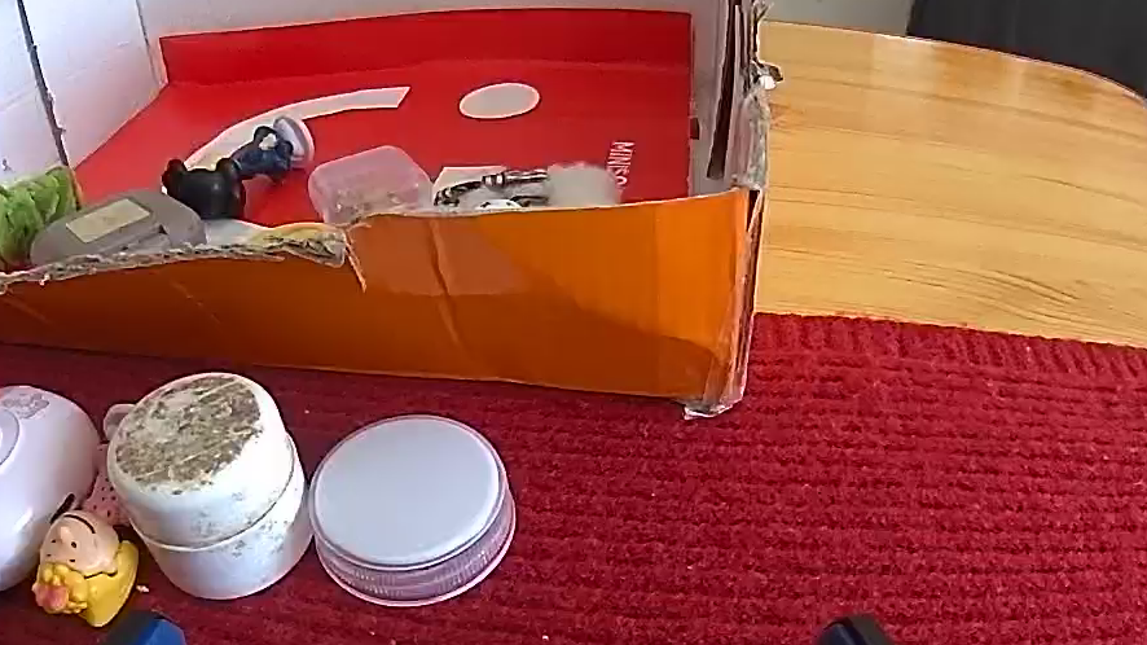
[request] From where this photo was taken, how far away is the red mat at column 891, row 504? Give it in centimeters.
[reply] 13.8 cm.
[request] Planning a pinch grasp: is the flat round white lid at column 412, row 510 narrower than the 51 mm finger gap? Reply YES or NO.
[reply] YES.
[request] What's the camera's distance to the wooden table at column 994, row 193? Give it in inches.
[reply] 9.2 in.
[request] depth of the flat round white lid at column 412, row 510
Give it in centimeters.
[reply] 13.4 cm.
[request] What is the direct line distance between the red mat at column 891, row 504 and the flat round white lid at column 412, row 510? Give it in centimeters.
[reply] 8.9 cm.
